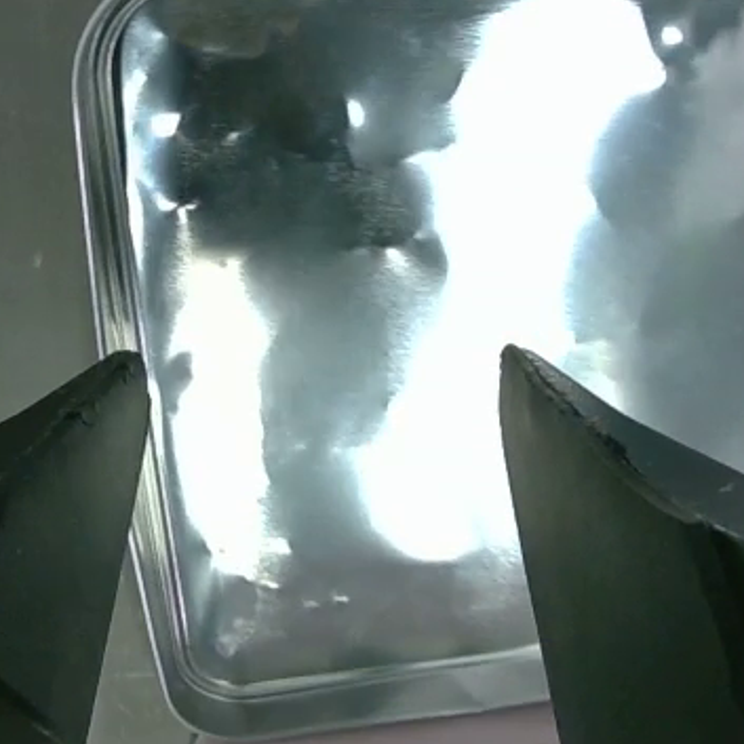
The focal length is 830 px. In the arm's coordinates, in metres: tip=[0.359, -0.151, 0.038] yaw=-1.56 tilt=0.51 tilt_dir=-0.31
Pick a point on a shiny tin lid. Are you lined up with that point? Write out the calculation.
Shiny tin lid: at (515, 285)
Going straight down, the gripper lands at: (302, 320)
Error right in the picture ≈ 0.045 m
Error up in the picture ≈ 0.005 m
Picture right, in the arm's axes = (cos(yaw), sin(yaw)) = (cos(-1.56), sin(-1.56)) = (0.011, -1.000)
Picture up, in the arm's axes = (-sin(yaw), cos(yaw)) = (1.000, 0.011)
Move = error right * picture right + error up * picture up = 0.045 * (0.011, -1.000) + 0.005 * (1.000, 0.011) = (0.005, -0.045) m
Goal = tip + move = (0.359, -0.151) + (0.005, -0.045) = (0.364, -0.196) m
Distance to move = sqrt(0.005^2 + (-0.045)^2) = 0.045 m
Lined up (within 0.02 m)? 0.045 >= 0.02, so no
